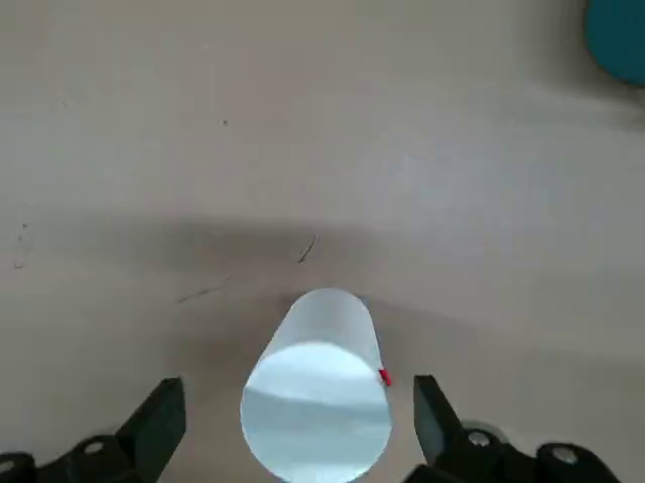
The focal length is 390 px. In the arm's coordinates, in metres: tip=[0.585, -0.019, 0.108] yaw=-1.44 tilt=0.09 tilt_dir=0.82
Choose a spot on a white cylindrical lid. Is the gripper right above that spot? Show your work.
White cylindrical lid: at (320, 401)
Spot straight below the gripper: (302, 379)
Offset right in the image ≈ 0.009 m
Offset up in the image ≈ -0.003 m
Image right, in the arm's axes = (cos(yaw), sin(yaw)) = (cos(-1.44), sin(-1.44)) = (0.130, -0.991)
Image up, in the arm's axes = (-sin(yaw), cos(yaw)) = (0.991, 0.130)
Move = offset right × image right + offset up × image up = 0.009 × (0.130, -0.991) + (-0.003) × (0.991, 0.130) = (-0.002, -0.009) m
Target = tip + move = (0.585, -0.019) + (-0.002, -0.009) = (0.583, -0.028) m
Distance to move = √((-0.002)² + (-0.009)²) = 0.009 m
Lined up (within 0.02 m)? 0.009 < 0.02, so yes
